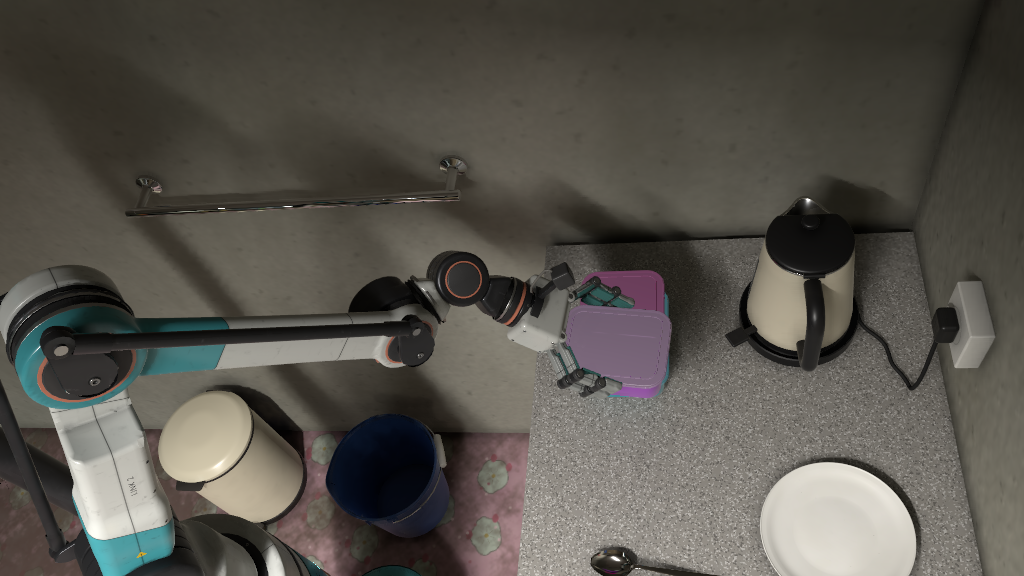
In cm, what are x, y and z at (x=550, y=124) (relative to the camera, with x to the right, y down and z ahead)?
(5.9, -25.2, 127.5)

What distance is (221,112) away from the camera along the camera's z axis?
4.341 ft

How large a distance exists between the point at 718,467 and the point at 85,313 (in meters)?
0.879

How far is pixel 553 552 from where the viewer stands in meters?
1.208

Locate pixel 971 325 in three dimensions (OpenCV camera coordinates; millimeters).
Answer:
(569, 46, 1027)

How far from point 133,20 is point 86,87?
7.59 inches

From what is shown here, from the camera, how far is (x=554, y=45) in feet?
3.754

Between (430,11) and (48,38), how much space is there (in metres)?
0.585

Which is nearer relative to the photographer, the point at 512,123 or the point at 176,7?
the point at 176,7

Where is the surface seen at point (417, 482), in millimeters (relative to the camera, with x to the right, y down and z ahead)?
(-261, 538, 2293)

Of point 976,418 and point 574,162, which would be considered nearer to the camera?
point 976,418

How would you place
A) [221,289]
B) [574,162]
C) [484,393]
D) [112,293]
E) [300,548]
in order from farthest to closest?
[300,548] → [484,393] → [221,289] → [574,162] → [112,293]

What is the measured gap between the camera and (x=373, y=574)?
6.483ft

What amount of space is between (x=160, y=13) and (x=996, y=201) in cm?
112.6

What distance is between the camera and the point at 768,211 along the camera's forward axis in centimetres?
140.2

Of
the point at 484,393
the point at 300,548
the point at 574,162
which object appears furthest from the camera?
the point at 300,548

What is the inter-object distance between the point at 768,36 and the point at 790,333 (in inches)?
17.04

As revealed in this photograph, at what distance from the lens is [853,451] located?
3.944ft

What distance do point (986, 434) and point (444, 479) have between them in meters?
1.412

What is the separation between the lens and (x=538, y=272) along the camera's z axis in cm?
162.5

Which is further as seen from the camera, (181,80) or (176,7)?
(181,80)

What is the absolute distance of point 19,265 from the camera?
179.5 centimetres

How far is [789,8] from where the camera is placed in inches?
41.64
